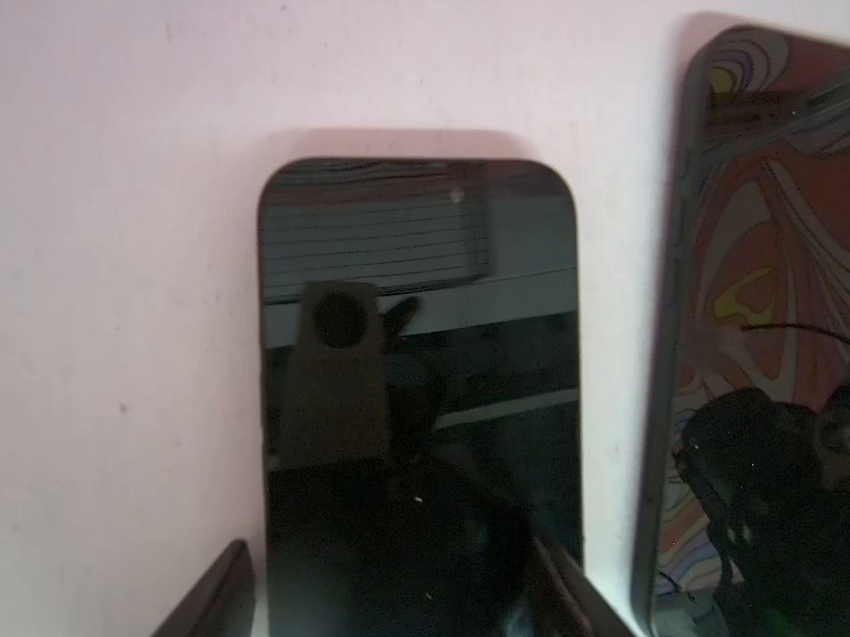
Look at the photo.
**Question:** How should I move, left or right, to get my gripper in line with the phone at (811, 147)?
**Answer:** Right.

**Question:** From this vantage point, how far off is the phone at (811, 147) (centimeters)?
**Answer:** 10.9 cm.

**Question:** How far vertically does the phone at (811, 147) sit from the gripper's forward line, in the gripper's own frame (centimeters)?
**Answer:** Up 7.5 cm.

